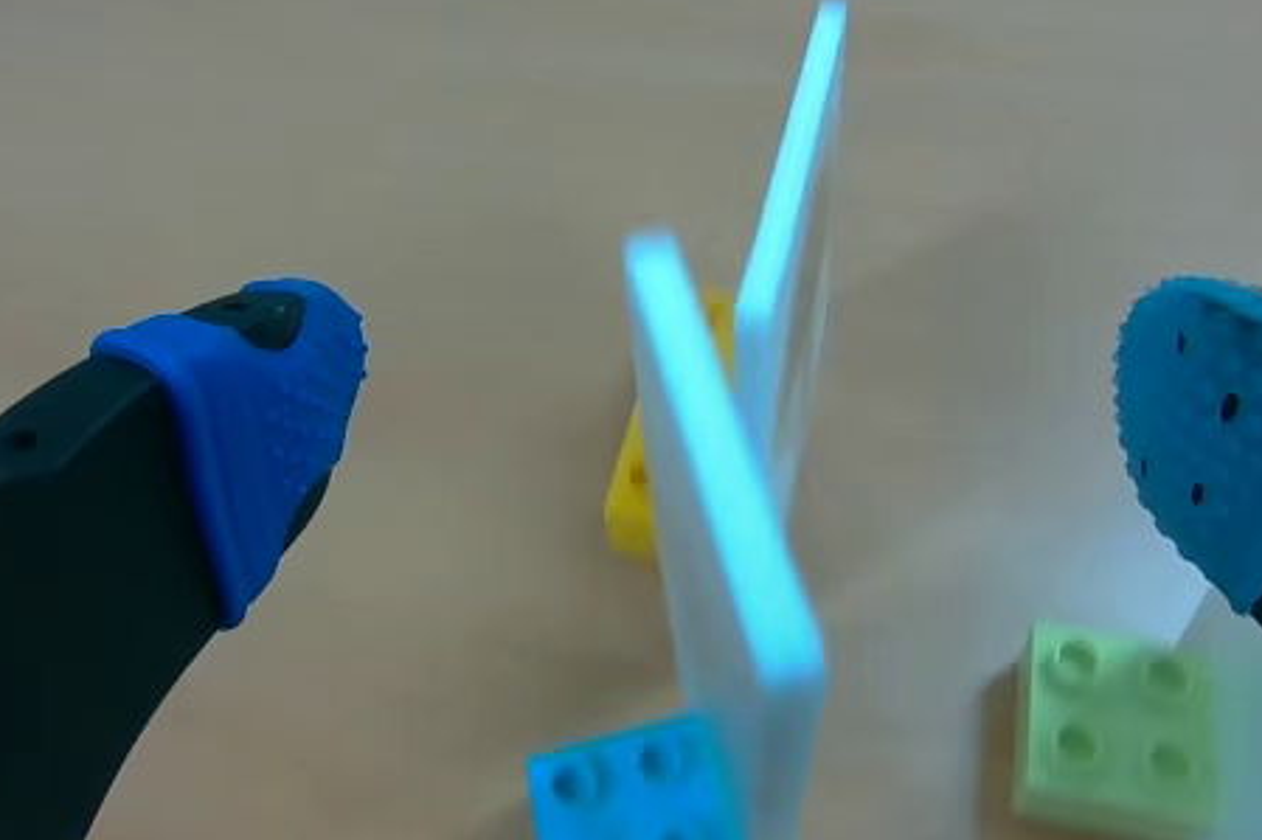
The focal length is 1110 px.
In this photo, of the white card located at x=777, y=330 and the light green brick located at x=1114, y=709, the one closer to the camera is the white card.
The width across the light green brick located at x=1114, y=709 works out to 3.3 centimeters.
